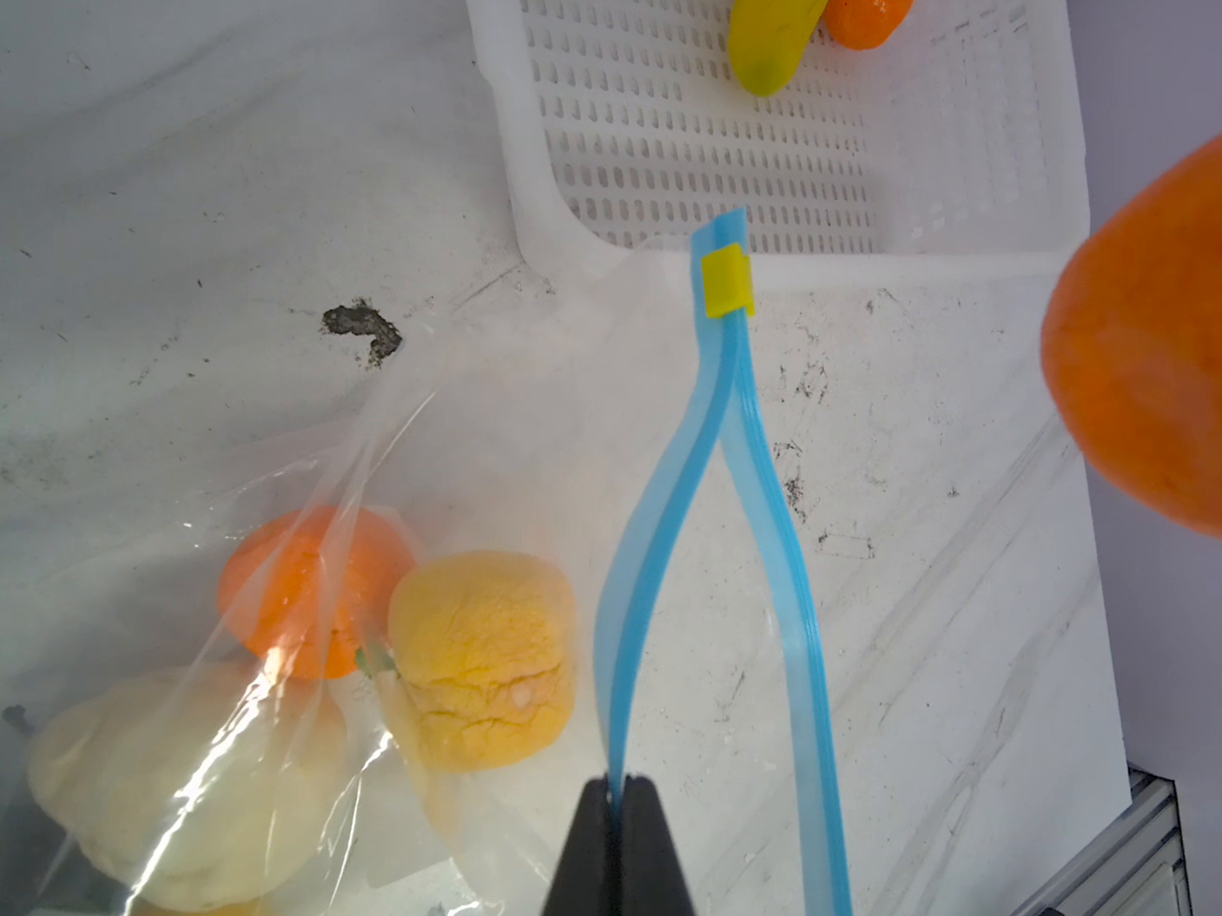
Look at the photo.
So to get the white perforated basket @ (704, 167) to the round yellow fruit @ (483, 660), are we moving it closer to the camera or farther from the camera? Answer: closer
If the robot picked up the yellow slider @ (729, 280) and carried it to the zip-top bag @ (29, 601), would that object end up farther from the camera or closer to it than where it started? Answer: farther
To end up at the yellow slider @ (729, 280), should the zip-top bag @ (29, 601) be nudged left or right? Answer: right
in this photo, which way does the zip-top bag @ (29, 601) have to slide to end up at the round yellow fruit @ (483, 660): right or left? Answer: right
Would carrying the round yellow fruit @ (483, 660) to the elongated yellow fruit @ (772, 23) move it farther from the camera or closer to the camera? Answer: farther
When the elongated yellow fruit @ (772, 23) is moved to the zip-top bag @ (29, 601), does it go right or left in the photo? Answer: left
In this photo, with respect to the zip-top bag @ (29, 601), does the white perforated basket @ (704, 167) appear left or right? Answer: right
